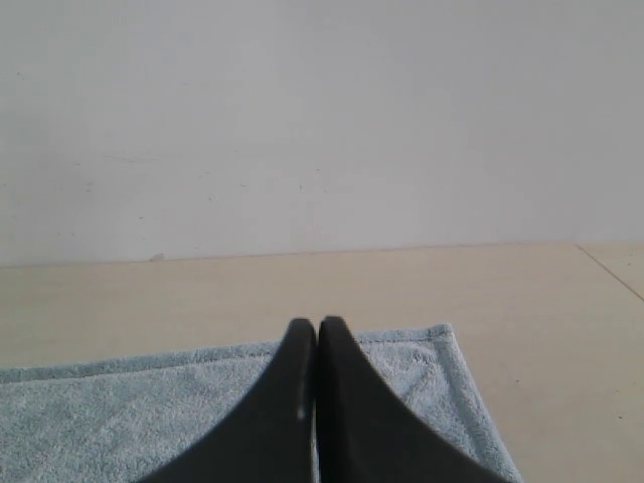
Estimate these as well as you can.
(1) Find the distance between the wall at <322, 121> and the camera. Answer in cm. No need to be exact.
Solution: The z-distance from the camera to the wall at <322, 121> is 66 cm.
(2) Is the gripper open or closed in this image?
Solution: The gripper appears to be closed, or very nearly so.
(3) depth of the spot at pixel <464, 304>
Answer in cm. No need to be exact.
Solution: The depth of the spot at pixel <464, 304> is 57 cm.
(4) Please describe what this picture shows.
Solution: The picture shows a light grey-blue cloth lying on a light wooden surface in front of a plain pale wall, with two dark gripper fingers extending into view from the bottom.
